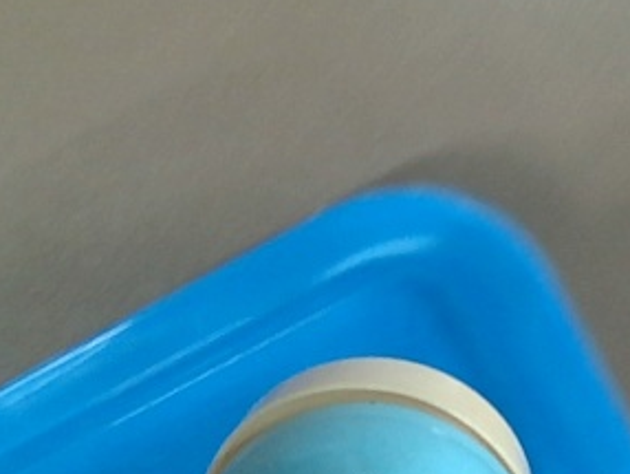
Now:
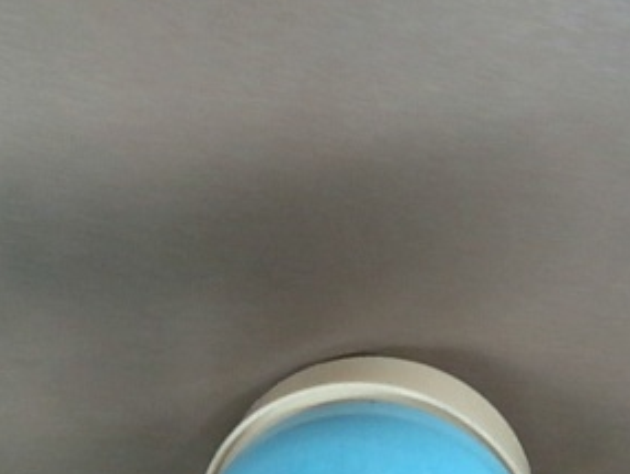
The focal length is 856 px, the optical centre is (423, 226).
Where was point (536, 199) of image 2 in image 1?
out of view
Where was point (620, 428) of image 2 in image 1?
out of view
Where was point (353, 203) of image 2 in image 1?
out of view
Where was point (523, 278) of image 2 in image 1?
out of view
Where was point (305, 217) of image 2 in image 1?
out of view
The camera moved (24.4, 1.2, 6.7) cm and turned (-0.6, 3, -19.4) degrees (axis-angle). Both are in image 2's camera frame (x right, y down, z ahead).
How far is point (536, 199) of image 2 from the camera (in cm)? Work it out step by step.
Same point in image 1: out of view, so can't triangulate
Depth ~ 15.2 cm
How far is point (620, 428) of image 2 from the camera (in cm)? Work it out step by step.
Same point in image 1: out of view, so can't triangulate
Depth ~ 15.9 cm
